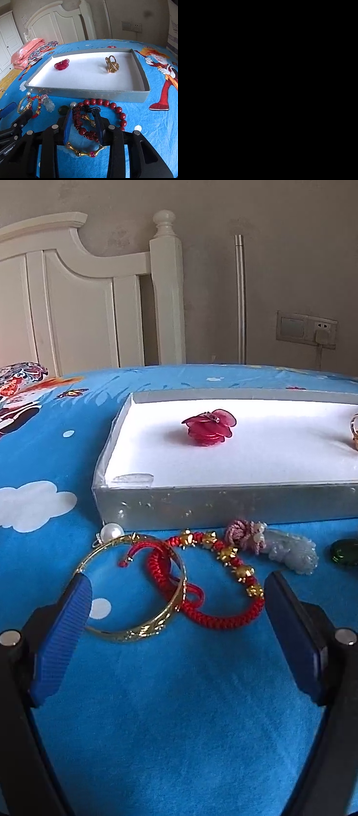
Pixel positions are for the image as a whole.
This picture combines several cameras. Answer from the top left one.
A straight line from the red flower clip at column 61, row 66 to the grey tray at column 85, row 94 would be 14.3cm long.
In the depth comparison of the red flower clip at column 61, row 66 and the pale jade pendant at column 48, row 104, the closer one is the pale jade pendant.
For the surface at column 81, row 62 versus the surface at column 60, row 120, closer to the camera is the surface at column 60, row 120.
